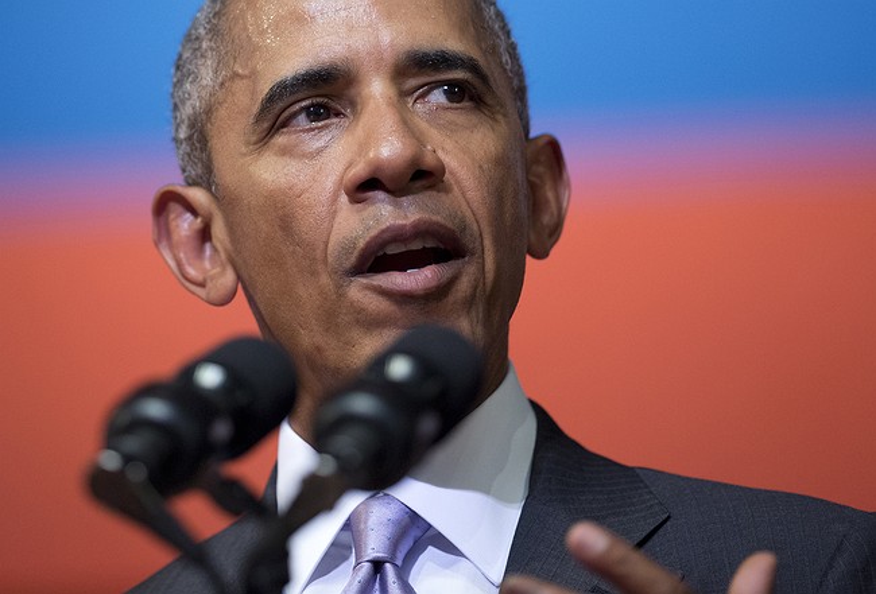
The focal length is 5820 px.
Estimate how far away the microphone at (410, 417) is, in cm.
215.7
